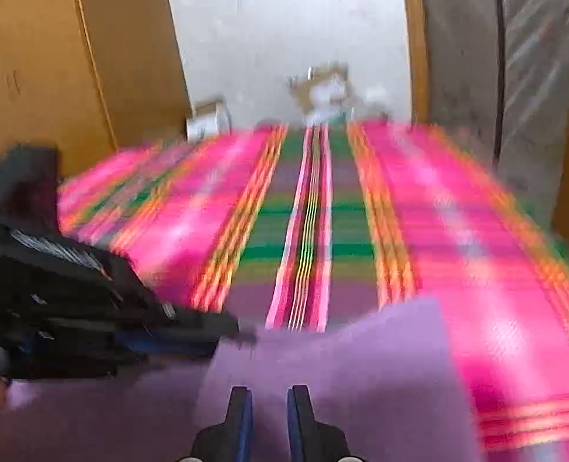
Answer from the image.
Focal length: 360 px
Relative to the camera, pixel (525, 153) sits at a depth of 150.8 cm.
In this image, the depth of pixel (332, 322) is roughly 23.1 cm.
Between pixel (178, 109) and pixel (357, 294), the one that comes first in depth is pixel (357, 294).
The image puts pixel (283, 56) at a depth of 136.5 cm.
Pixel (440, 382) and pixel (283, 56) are 146.4 cm apart.
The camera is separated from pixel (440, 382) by 13.8 cm.
